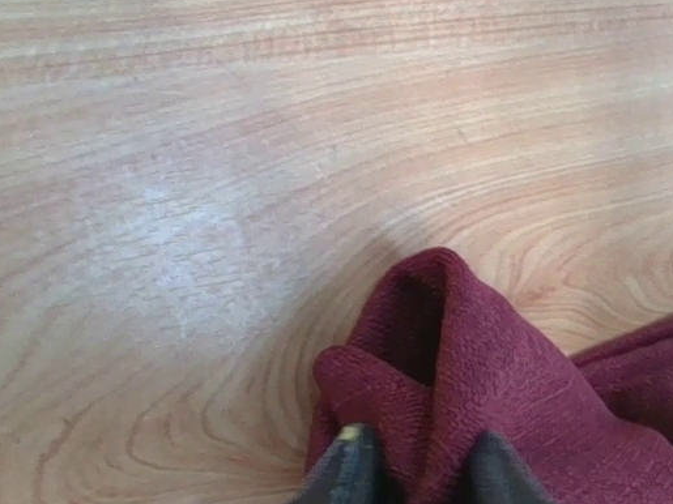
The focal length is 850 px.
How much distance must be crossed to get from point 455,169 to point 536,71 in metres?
0.031

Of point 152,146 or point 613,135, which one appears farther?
point 613,135

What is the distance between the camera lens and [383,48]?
169 mm

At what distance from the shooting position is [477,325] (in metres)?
0.153

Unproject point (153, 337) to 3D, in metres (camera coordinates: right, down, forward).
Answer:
(-0.031, 0.015, 0.150)

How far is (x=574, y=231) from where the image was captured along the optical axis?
197mm

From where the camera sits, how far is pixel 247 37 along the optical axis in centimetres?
15.5

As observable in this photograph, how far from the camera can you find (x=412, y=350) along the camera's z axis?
0.548 feet

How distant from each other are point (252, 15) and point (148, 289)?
0.051 meters

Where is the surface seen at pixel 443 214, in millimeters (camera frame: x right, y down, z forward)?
(23, -8, 178)

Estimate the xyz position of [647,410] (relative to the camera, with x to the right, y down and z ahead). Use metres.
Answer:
(0.078, 0.040, 0.204)

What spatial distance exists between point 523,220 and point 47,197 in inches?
3.92

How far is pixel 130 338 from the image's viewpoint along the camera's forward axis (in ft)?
0.485

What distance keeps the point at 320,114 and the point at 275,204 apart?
1.9 cm

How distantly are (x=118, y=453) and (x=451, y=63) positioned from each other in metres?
0.100

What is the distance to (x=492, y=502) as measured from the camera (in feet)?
0.355

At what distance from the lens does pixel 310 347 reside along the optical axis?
0.541 feet

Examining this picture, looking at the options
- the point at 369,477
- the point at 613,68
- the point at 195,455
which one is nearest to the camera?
the point at 369,477

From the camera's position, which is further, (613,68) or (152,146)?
(613,68)

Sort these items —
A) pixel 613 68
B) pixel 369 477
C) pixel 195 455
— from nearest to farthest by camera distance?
pixel 369 477, pixel 195 455, pixel 613 68

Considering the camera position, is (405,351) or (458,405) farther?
(405,351)

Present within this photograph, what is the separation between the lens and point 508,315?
0.159 meters

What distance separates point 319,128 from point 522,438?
2.70 inches
